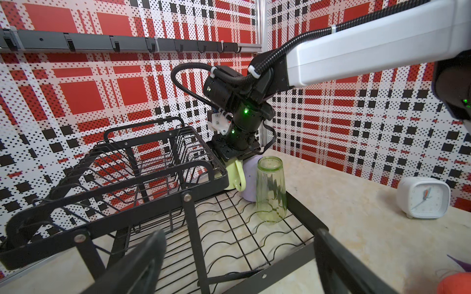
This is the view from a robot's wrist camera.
**does the pale green ceramic mug at x=235, y=173 fall within 6 inches of gripper tips
(yes/no)**
no

